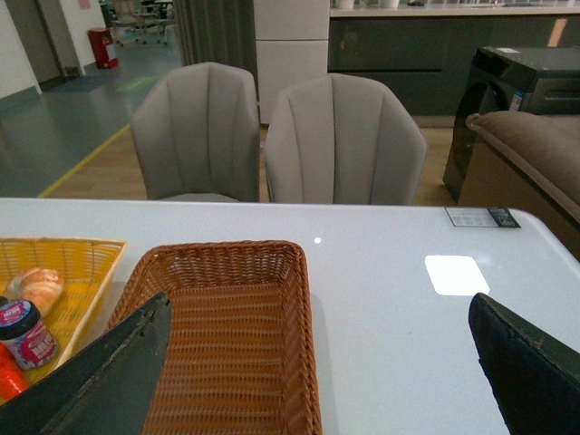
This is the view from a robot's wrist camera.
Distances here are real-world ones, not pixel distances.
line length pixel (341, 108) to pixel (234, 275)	65.9 cm
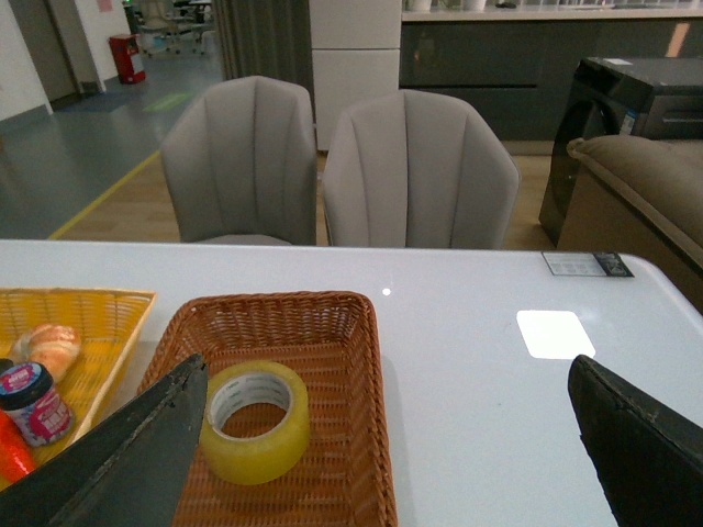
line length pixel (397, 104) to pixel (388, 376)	70.7 cm
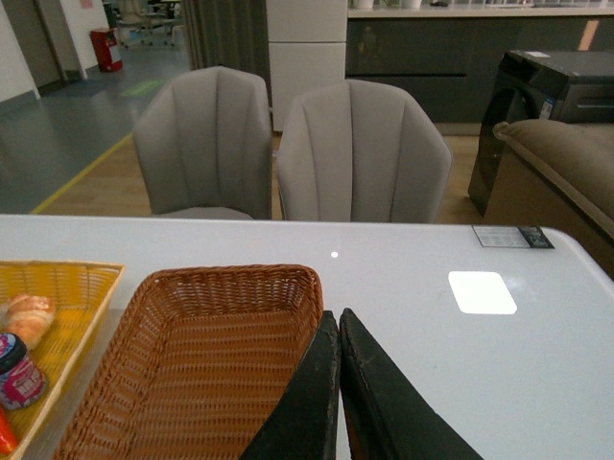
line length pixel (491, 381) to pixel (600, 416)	12.0 cm
